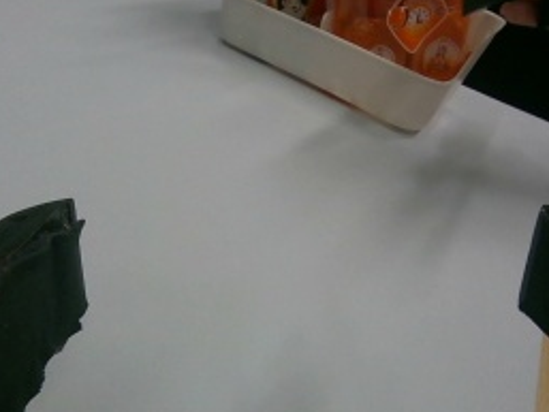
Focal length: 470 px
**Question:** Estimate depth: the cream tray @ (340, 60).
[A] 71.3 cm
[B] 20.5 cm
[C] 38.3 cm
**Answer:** C

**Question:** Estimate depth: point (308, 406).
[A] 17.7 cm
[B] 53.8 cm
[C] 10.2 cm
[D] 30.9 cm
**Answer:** A

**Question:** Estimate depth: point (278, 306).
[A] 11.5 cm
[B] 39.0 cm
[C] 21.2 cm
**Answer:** C

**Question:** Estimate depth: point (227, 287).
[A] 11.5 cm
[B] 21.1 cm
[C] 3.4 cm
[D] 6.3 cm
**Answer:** B

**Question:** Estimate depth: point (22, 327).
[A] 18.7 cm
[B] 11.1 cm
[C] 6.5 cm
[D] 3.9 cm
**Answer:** C

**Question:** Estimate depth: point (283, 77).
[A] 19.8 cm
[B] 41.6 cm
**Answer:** B

